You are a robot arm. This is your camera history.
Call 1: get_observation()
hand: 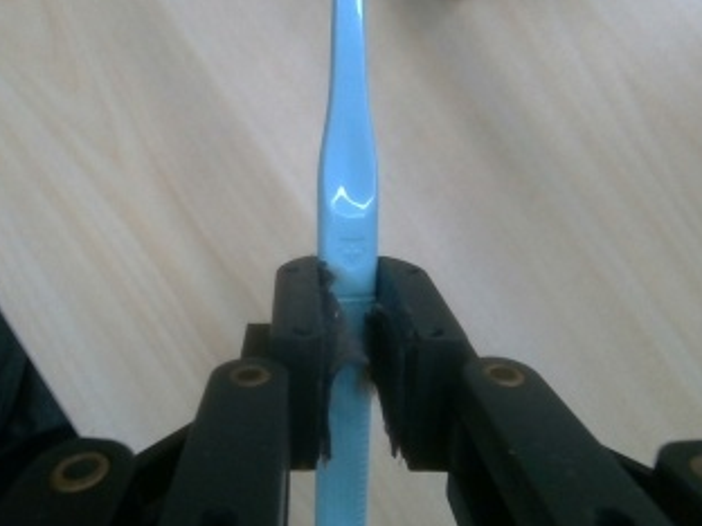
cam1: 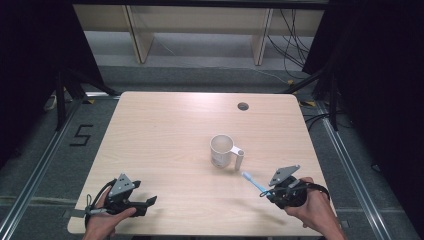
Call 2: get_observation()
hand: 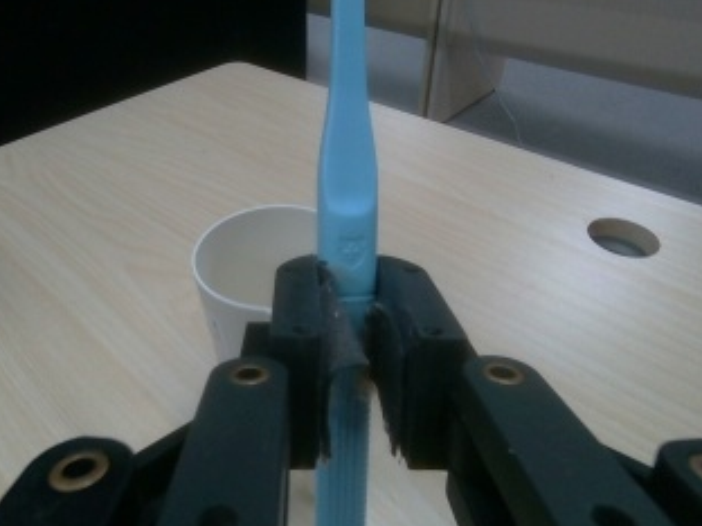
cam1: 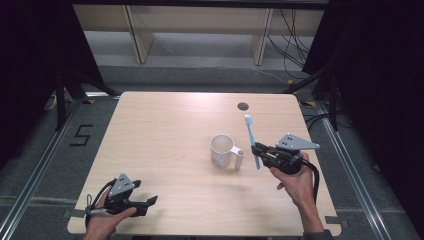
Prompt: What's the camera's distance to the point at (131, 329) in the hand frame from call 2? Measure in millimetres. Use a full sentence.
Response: The scene depth at the point at (131, 329) in the hand frame from call 2 is 301 mm.

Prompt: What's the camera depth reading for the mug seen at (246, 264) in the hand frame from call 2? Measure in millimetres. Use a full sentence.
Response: The mug seen at (246, 264) in the hand frame from call 2 appears at a camera distance of 251 mm.

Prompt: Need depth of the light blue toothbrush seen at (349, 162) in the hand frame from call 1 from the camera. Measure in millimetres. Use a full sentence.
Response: The light blue toothbrush seen at (349, 162) in the hand frame from call 1 has a depth from the camera of 96 mm.

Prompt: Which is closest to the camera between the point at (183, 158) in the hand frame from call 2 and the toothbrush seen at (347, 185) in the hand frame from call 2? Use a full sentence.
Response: From the camera's viewpoint, the closer of the point at (183, 158) in the hand frame from call 2 and the toothbrush seen at (347, 185) in the hand frame from call 2 is the toothbrush seen at (347, 185) in the hand frame from call 2.

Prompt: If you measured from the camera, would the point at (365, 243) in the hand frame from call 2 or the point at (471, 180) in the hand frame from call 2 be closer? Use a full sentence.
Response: Of the point at (365, 243) in the hand frame from call 2 and the point at (471, 180) in the hand frame from call 2, the one in front from the camera's view is the point at (365, 243) in the hand frame from call 2.

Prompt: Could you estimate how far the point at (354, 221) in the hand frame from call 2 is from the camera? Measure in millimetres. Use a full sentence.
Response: Judging by eye, the point at (354, 221) in the hand frame from call 2 is 96 mm from the camera.

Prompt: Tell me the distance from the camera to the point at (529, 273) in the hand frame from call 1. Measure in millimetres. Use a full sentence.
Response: Relative to the camera, the point at (529, 273) in the hand frame from call 1 sits at a depth of 197 mm.

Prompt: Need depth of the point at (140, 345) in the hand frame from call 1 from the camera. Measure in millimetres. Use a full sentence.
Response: Along the camera's viewing axis, the point at (140, 345) in the hand frame from call 1 is 167 mm out.

